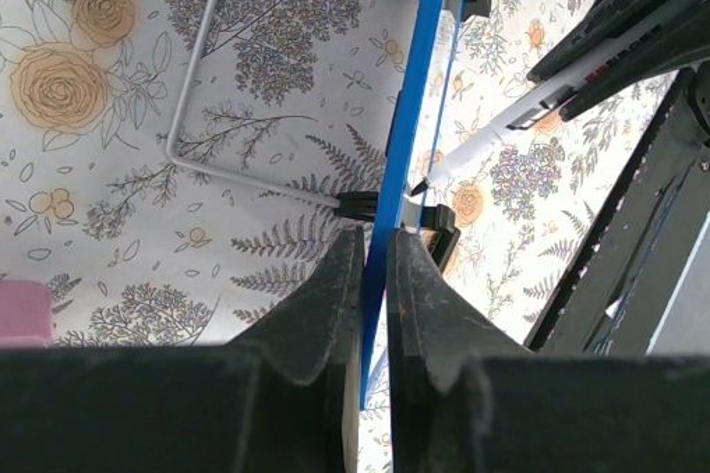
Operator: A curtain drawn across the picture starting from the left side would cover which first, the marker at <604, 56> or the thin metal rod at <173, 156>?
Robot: The thin metal rod.
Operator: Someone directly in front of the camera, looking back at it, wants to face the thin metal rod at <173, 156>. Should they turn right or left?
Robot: Right.
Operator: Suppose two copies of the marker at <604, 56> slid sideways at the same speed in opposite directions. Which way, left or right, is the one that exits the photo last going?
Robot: Left.
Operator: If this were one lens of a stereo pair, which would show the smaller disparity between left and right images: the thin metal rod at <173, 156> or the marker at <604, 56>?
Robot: The thin metal rod.
